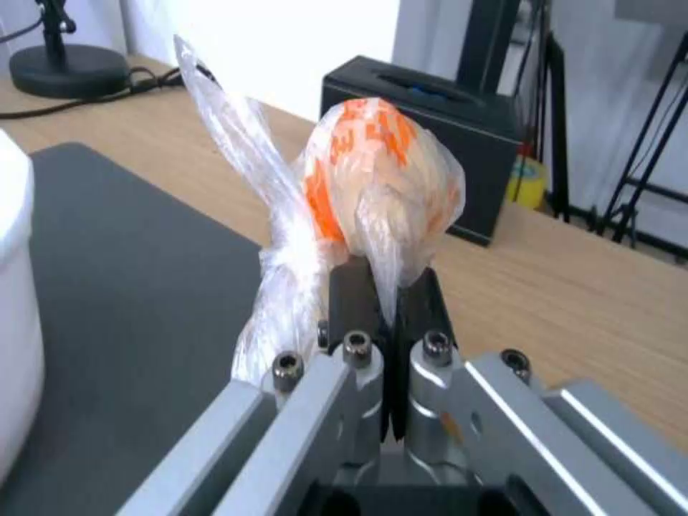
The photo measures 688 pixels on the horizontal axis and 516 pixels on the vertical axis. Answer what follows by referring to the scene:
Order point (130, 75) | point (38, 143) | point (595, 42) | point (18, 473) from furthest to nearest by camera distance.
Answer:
point (595, 42) > point (130, 75) > point (38, 143) > point (18, 473)

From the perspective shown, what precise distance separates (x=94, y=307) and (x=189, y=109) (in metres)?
0.34

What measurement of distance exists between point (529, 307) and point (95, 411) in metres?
0.31

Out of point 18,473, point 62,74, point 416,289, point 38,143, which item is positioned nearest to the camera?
point 416,289

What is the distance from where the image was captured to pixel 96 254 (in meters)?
0.27

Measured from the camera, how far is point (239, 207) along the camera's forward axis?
13.78 inches

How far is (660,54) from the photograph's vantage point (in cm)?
193.1

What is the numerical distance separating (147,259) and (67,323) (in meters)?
0.06

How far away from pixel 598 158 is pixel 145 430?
2.76 metres

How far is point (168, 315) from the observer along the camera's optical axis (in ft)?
0.77

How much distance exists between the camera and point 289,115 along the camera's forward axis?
22.35 inches

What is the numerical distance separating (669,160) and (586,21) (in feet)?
2.69

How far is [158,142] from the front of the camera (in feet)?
1.39

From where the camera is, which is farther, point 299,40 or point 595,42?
point 595,42

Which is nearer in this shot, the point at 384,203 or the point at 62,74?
the point at 384,203

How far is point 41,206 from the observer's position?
0.30 metres

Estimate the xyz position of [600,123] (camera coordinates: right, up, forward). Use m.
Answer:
(1.613, 0.638, 2.167)

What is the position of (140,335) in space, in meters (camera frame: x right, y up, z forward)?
(-0.129, -0.037, 0.221)

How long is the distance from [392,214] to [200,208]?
27.3cm

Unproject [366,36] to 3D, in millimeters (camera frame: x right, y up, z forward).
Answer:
(31, 233, 485)

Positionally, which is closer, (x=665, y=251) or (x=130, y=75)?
(x=130, y=75)

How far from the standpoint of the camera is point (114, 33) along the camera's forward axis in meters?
0.65

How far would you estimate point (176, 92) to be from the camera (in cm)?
55.3
